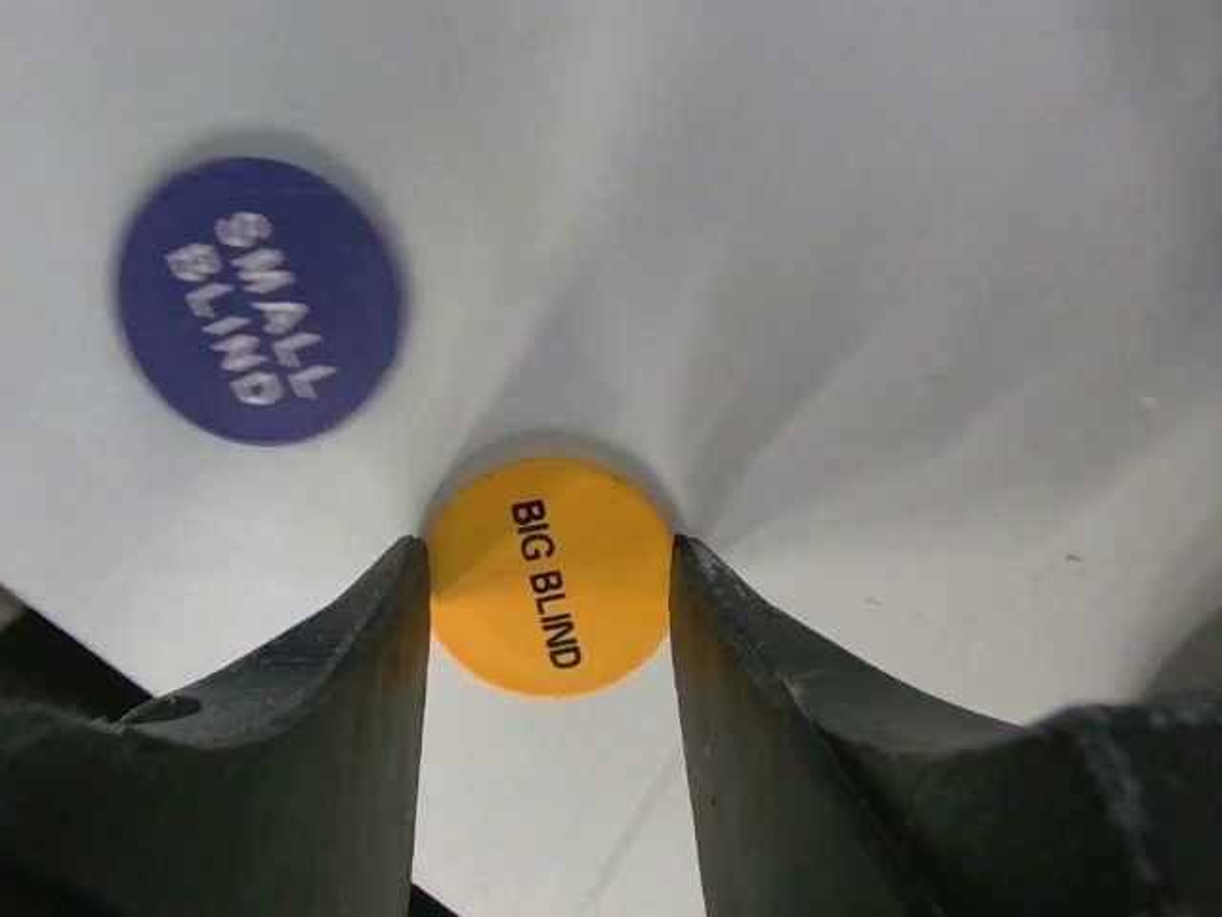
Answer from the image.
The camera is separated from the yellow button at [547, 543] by 14 cm.
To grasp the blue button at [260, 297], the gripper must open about 5 cm.
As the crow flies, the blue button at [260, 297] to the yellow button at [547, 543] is 6 cm.
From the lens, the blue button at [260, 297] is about 14 cm away.
